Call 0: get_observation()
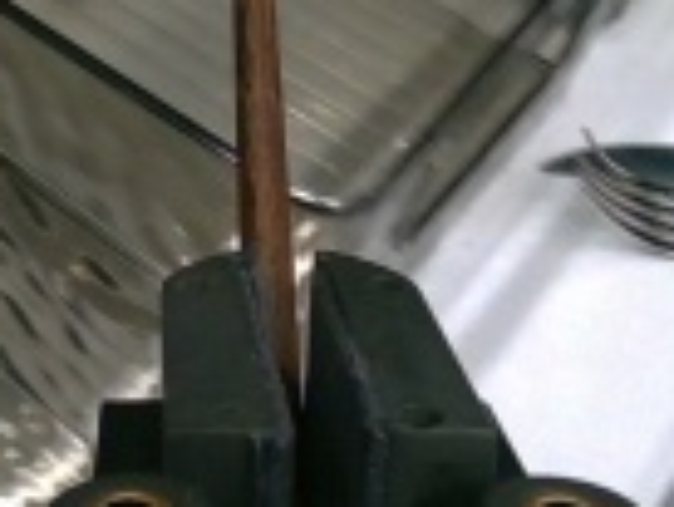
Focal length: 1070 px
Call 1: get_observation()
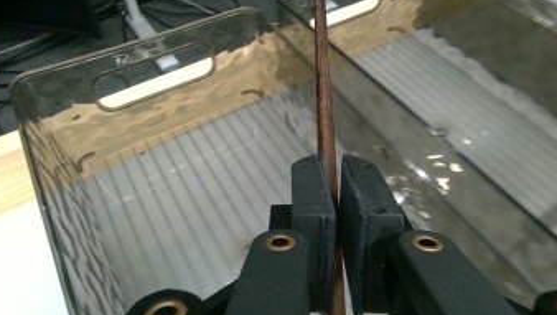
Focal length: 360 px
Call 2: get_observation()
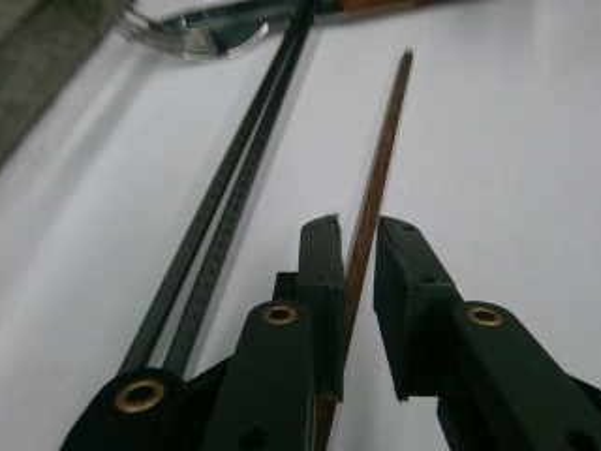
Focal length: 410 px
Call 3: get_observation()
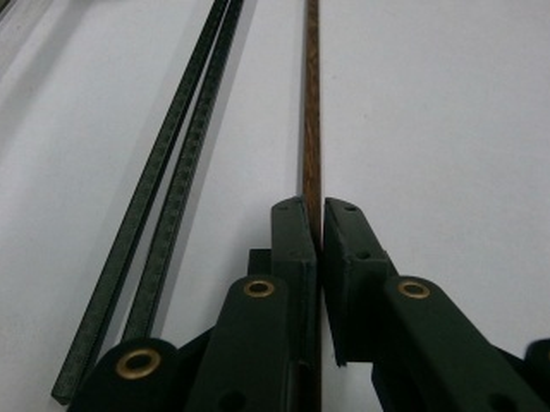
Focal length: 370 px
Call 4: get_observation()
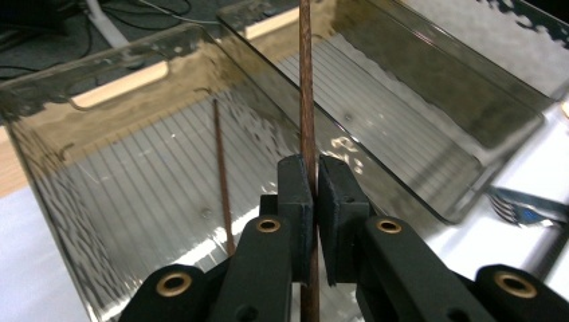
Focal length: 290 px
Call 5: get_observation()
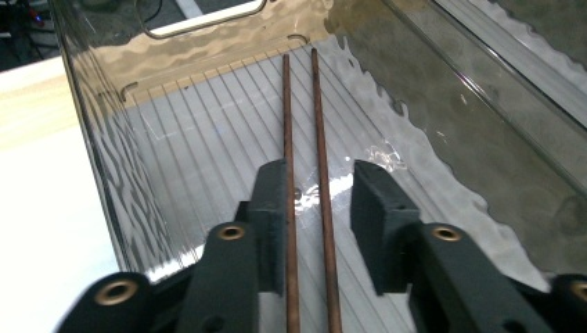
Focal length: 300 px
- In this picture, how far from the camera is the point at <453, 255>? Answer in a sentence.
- The depth of the point at <453, 255> is 6.2 cm.
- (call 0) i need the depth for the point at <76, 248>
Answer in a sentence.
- Along the camera's viewing axis, the point at <76, 248> is 17.2 cm out.
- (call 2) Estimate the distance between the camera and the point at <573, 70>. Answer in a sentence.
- The point at <573, 70> sits 19.5 cm from the camera.
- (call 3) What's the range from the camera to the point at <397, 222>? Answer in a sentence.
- The camera is separated from the point at <397, 222> by 12.0 cm.
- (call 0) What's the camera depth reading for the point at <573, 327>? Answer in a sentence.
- The depth of the point at <573, 327> is 27.1 cm.
